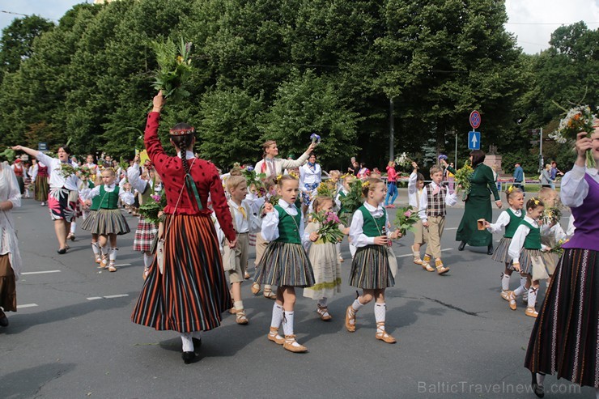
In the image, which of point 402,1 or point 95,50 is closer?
point 402,1

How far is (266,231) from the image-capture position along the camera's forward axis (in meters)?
5.55

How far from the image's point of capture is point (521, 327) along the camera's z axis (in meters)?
6.30

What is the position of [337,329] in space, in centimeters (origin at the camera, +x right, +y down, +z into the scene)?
(44, 148, 619)

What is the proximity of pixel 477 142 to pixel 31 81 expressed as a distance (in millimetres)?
43500

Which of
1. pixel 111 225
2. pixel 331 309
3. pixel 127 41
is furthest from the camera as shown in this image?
pixel 127 41

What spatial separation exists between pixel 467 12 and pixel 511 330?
25.9m

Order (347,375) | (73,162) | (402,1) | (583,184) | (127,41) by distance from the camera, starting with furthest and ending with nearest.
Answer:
(127,41), (402,1), (73,162), (347,375), (583,184)

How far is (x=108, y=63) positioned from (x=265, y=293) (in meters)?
38.2

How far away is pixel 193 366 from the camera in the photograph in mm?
4953

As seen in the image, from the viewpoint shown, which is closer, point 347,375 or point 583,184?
point 583,184

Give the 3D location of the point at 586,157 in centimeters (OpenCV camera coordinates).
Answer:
(200, -29, 379)

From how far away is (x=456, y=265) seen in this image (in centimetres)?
1020

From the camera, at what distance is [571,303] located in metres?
3.94

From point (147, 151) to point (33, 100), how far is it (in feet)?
165

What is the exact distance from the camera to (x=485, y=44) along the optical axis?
29109mm

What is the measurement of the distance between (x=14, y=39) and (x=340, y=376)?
67.9m

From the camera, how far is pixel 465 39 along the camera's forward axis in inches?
1113

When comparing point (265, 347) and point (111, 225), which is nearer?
point (265, 347)

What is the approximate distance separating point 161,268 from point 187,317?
503 millimetres

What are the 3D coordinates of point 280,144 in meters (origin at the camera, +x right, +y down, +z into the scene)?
(-1.03, -2.98, 29.44)

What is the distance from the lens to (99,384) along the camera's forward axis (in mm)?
4523

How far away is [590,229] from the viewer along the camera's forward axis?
12.8 feet
